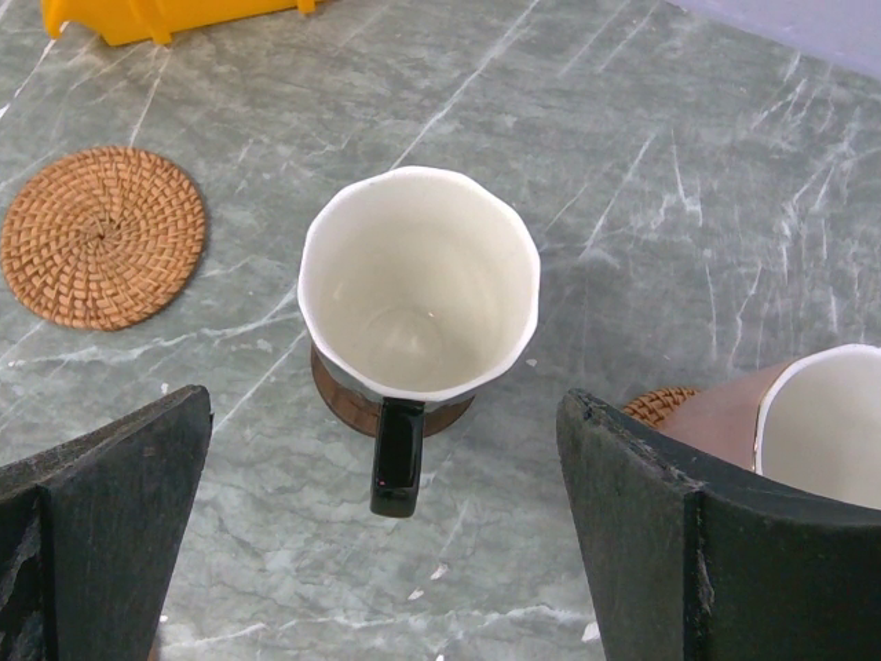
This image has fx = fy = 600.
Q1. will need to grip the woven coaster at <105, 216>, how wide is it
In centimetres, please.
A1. Looks like 10.7 centimetres.

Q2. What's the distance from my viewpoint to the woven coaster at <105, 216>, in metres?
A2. Close to 0.322 metres.

